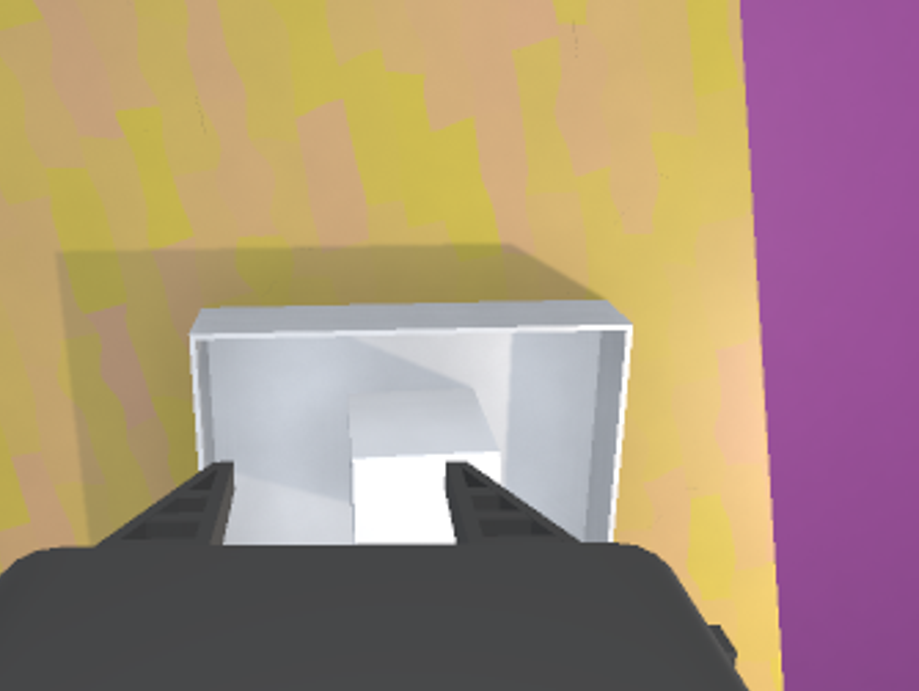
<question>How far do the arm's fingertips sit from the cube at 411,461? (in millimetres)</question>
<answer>150</answer>
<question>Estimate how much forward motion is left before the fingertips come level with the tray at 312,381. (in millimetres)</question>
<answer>187</answer>
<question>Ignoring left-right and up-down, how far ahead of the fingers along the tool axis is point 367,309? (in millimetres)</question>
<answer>183</answer>
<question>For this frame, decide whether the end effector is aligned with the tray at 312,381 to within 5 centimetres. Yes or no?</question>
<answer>no</answer>
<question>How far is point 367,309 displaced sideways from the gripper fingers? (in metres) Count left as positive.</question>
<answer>-0.012</answer>
